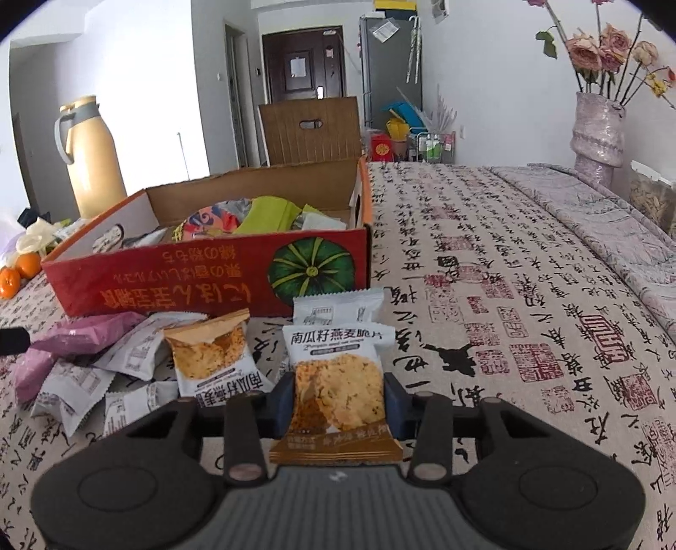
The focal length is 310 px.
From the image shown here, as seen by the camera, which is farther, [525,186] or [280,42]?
[280,42]

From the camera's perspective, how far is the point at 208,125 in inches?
93.72

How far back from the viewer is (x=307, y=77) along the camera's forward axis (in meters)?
3.71

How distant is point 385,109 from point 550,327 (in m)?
3.01

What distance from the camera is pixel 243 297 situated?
0.22 m

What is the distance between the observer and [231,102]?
9.202 feet

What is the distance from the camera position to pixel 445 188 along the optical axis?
48.3 centimetres

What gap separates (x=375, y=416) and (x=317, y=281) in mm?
112

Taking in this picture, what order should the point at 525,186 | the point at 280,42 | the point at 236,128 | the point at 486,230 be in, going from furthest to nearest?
the point at 280,42 > the point at 236,128 > the point at 525,186 > the point at 486,230

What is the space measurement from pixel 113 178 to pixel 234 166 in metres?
2.90

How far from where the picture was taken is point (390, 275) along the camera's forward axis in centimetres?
27.2

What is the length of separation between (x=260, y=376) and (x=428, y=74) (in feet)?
9.53

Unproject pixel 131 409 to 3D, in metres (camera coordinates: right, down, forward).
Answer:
(-0.131, 0.065, 0.158)

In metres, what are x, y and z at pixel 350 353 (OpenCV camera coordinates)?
(0.005, 0.021, 0.134)

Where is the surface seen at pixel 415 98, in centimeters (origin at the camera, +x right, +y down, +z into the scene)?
(72.8, -196.7, 245.3)

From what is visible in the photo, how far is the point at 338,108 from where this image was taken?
1076 mm

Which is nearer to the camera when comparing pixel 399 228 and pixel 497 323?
pixel 497 323

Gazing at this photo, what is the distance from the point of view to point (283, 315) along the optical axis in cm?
23.1

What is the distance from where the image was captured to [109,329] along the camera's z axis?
186 millimetres

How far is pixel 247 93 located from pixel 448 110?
2756 millimetres

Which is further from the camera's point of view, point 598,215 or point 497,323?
point 598,215

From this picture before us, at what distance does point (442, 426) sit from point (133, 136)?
3.36m

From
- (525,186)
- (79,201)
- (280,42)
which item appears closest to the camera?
(525,186)
